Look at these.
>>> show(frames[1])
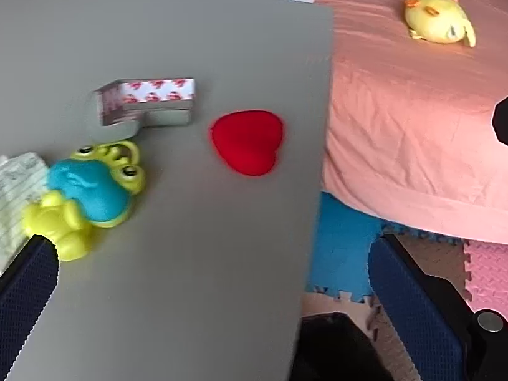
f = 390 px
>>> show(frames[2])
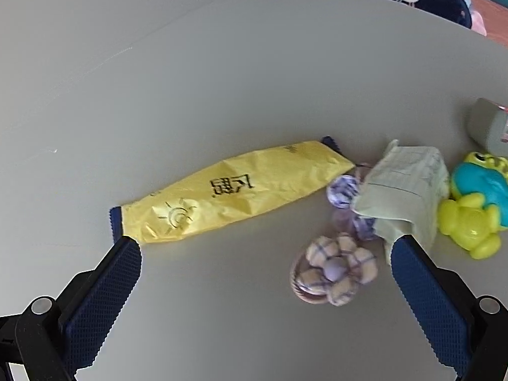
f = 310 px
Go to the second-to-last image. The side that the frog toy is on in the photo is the left.
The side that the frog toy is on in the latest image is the right.
